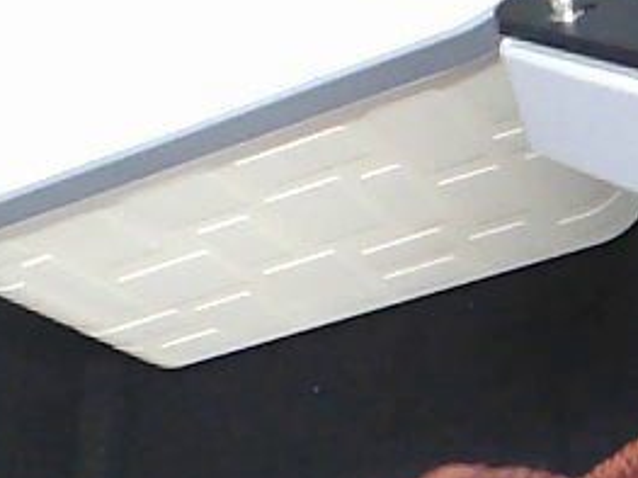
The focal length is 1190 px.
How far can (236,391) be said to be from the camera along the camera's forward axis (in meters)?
0.676

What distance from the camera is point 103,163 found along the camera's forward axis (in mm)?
504

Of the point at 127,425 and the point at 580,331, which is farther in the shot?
the point at 127,425

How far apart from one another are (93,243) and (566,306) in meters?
0.234

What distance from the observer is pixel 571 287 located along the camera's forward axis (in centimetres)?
60.3

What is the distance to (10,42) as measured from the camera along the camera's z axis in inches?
28.35

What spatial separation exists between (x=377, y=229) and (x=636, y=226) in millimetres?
136

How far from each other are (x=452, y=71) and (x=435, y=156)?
0.061m

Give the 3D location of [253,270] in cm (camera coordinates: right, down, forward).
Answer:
(-3.3, 1.6, 59.9)

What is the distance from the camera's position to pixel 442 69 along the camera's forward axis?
1.510 ft

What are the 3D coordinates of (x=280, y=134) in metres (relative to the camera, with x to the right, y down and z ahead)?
(-0.016, -0.042, 0.491)

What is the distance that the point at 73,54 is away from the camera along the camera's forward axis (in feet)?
2.498

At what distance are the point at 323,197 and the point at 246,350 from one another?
0.567 feet

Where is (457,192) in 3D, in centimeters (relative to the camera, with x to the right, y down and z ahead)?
(6.3, -2.1, 54.5)

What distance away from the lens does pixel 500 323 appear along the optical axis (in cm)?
61.4

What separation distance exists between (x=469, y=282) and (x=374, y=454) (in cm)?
10.4

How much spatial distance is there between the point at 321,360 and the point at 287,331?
0.088ft

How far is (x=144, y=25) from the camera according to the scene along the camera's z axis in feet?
2.548

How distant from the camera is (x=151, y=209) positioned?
21.16 inches

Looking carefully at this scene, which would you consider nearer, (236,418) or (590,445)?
(590,445)

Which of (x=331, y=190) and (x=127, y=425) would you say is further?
(x=127, y=425)
